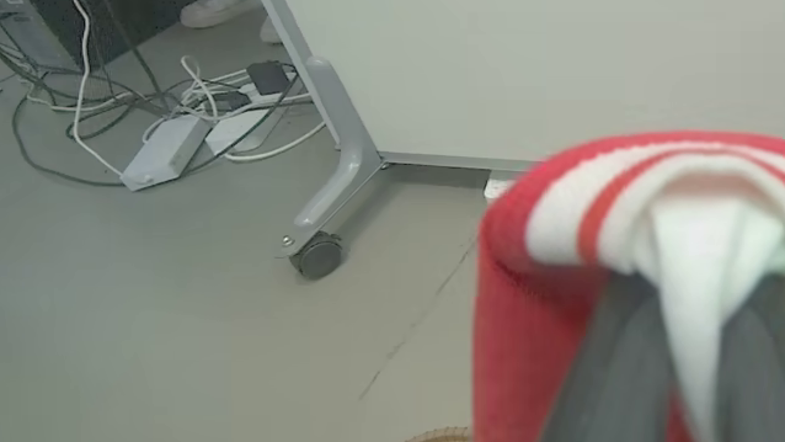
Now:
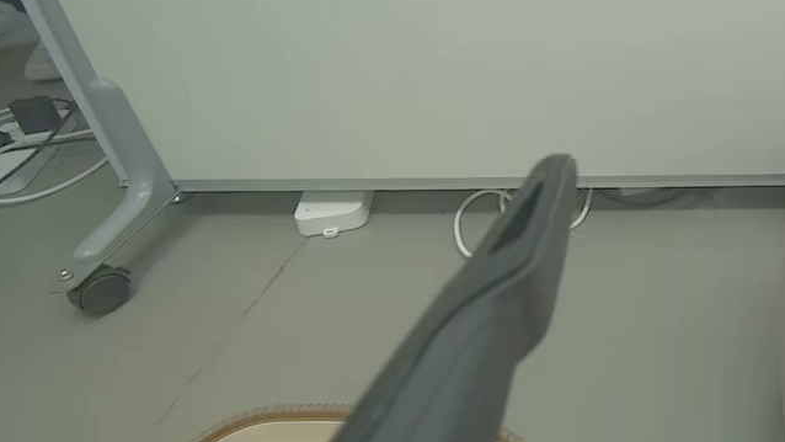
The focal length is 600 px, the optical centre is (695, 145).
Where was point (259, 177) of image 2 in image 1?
[451, 154]
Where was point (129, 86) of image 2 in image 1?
[341, 64]
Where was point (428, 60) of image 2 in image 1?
[616, 48]
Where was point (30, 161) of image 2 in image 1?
[264, 121]
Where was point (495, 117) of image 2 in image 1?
[680, 110]
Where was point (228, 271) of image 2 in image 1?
[424, 244]
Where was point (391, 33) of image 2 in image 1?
[580, 19]
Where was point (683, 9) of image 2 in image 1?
out of view
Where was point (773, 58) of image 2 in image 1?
out of view
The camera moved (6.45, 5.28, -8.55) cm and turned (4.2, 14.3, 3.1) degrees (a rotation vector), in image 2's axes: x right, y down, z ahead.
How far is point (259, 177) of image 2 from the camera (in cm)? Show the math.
In image 1: (451, 154)
Lens distortion: small
Without the rotation = (451, 154) rotated by (-4.2, -14.3, -3.1) degrees = (253, 223)
Parallax in y = 223 - 177 = 46 px
Pixels from centre = 223 - 145 = 78 px
Depth = (focal length * move down - pixels from centre * move ahead) / parallax = (600 * 5.28 - 78 * (-8.55)) / 46 = (3168 - (-666.9)) / 46 = 3834.9 / 46 = 83.4 cm
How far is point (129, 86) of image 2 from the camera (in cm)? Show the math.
In image 1: (341, 64)
Lens distortion: too large to triangulate
Depth ≈ 76.2 cm
